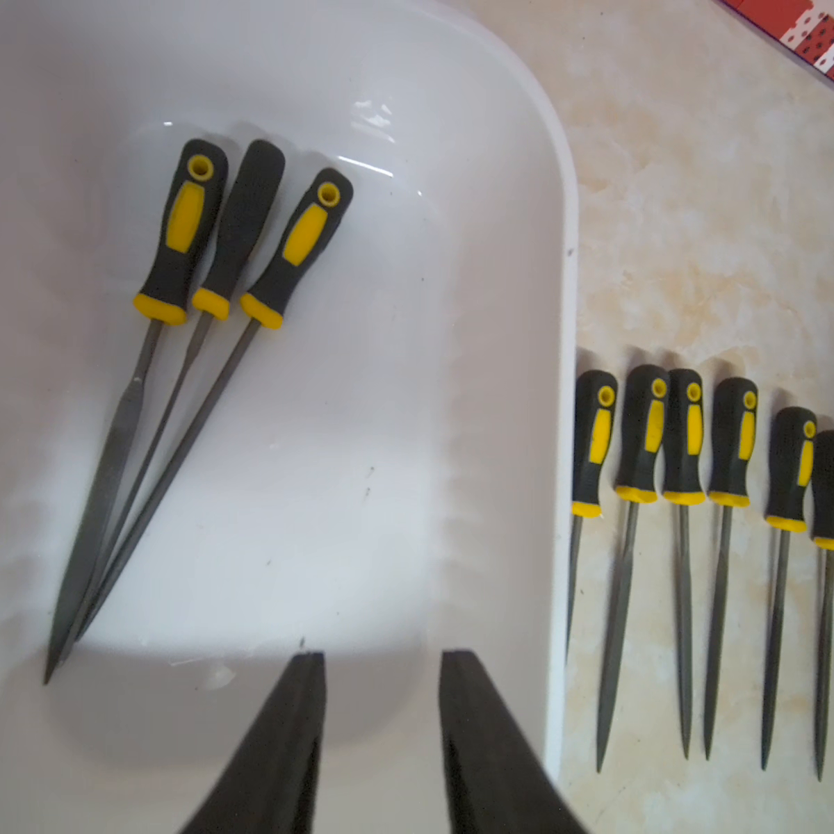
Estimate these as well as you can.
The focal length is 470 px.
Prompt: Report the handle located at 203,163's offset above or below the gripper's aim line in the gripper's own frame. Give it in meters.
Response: Up 0.087 m

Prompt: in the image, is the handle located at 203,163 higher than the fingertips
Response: Yes

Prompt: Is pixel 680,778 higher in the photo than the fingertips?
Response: No

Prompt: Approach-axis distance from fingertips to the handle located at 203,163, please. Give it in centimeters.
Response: About 12.0 cm

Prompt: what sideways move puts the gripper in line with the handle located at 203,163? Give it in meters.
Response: Left 0.061 m

